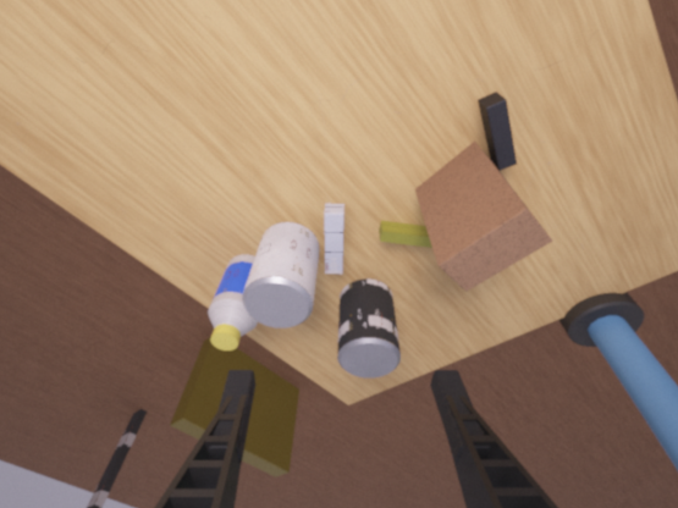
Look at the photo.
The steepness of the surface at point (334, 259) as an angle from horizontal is 0°.
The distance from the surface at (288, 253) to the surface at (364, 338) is 127 mm.
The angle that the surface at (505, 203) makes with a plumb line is 0°.
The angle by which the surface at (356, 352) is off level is 1°.
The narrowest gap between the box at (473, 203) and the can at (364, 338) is 119 mm.
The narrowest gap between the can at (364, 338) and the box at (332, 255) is 31 mm.
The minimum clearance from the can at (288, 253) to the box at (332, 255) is 8 mm.
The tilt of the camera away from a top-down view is 37°.
